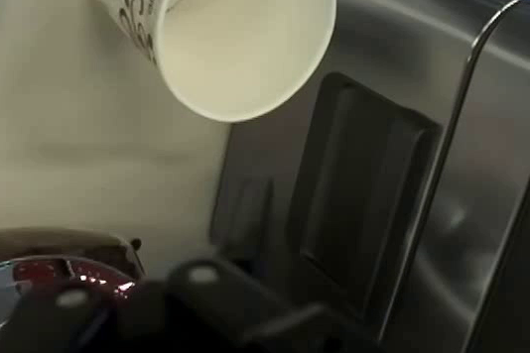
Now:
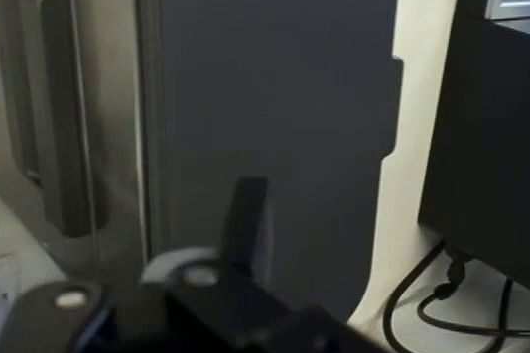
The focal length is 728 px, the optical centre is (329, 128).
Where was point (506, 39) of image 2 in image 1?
out of view
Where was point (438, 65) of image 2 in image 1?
out of view
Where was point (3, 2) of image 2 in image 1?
[337, 114]
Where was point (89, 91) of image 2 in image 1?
[434, 211]
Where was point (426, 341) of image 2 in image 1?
out of view
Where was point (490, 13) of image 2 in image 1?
out of view
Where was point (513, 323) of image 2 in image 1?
out of view
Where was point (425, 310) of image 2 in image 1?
out of view
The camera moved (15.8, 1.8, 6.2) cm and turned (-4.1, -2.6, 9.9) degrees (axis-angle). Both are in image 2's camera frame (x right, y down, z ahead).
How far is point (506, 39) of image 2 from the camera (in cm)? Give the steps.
Same point in image 1: out of view, so can't triangulate
Depth by eye ≈ 64.4 cm
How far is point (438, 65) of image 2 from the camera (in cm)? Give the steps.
Same point in image 1: out of view, so can't triangulate
Depth by eye ≈ 69.0 cm
